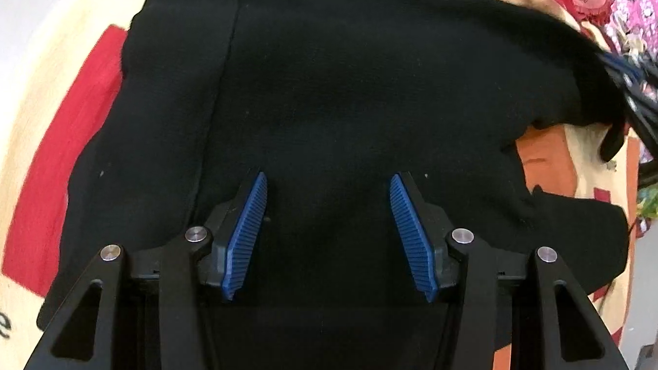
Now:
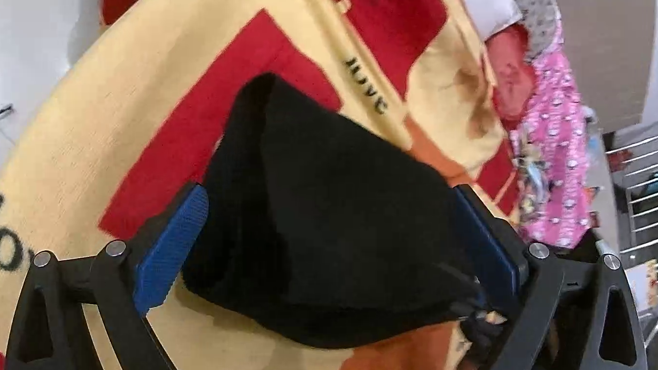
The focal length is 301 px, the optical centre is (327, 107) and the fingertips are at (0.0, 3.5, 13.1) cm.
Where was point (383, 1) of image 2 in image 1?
out of view
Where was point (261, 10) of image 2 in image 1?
[107, 28]
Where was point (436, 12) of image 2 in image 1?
out of view
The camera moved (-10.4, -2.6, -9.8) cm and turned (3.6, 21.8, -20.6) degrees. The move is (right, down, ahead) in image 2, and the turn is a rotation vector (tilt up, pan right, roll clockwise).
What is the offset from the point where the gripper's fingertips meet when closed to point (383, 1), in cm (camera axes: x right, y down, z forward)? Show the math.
Match in image 1: out of view, so can't triangulate
Estimated depth ≈ 30.0 cm
Right of the camera ≈ 5.9 cm
Down from the camera ≈ -11.2 cm
Offset = (right, down, depth) − fingertips = (5.9, -11.2, 30.0) − (0.0, 3.5, 13.1) = (5.9, -14.7, 16.9) cm
Between the fingers? no
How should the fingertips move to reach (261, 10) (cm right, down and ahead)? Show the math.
Match in image 1: (107, 28)
Lens distortion: too large to triangulate
Estimated depth ≈ 18.6 cm
Right of the camera ≈ -4.3 cm
Down from the camera ≈ -6.3 cm
Offset = (right, down, depth) − fingertips = (-4.3, -6.3, 18.6) − (0.0, 3.5, 13.1) = (-4.3, -9.8, 5.5) cm
Between the fingers? no
